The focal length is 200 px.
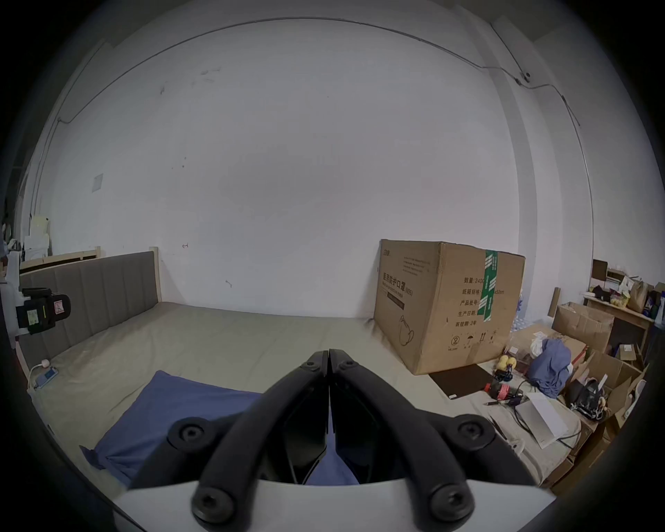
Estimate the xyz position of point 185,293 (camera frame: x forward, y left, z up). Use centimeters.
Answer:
(108.0, 99.0, -18.1)

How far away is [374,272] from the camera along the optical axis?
1190mm

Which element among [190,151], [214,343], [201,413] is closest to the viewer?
[201,413]

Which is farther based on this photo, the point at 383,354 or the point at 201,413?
the point at 383,354

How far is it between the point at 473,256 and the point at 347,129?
103.1 centimetres

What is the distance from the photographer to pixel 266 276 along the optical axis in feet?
3.694

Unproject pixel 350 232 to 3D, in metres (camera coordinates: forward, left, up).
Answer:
(1.141, -0.106, 0.202)

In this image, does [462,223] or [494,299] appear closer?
[494,299]

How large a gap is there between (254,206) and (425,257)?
3.099 feet

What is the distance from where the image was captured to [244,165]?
1.018 meters

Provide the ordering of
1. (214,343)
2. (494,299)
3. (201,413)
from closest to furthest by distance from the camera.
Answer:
(201,413), (494,299), (214,343)

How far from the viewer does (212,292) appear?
1.102 meters

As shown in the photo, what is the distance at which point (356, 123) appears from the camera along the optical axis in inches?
41.11

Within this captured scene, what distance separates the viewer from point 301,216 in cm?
110.0

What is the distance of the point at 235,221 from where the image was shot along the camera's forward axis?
1062 millimetres

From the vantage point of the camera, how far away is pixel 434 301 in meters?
0.590

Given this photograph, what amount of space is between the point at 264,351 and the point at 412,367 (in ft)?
1.928

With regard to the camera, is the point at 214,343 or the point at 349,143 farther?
the point at 349,143

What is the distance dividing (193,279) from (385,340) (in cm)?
121.4

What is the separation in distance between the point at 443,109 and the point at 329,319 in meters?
1.799

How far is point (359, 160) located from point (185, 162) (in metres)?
1.159

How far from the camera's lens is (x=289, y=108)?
98.8 cm

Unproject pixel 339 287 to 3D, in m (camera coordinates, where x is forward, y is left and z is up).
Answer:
(1.180, -0.042, -0.124)
